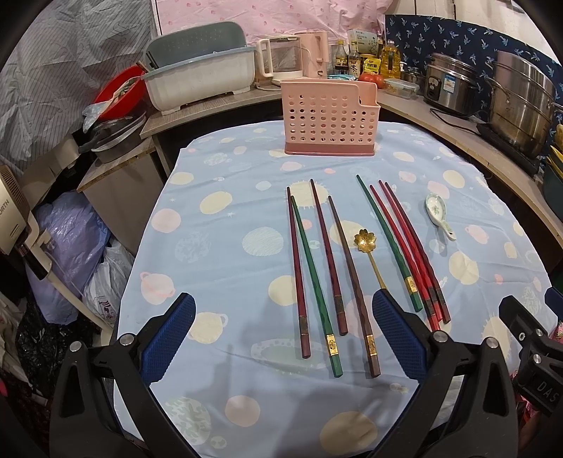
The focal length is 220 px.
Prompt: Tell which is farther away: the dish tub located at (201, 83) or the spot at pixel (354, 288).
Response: The dish tub located at (201, 83).

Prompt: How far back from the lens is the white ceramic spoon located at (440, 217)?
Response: 26.2 cm.

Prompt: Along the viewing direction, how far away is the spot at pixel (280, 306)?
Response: 20.0 cm.

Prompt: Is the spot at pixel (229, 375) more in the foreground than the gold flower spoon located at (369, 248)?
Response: Yes.

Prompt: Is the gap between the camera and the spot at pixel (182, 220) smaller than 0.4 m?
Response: Yes.

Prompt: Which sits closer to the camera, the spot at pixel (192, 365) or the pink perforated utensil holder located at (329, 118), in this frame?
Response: The spot at pixel (192, 365).

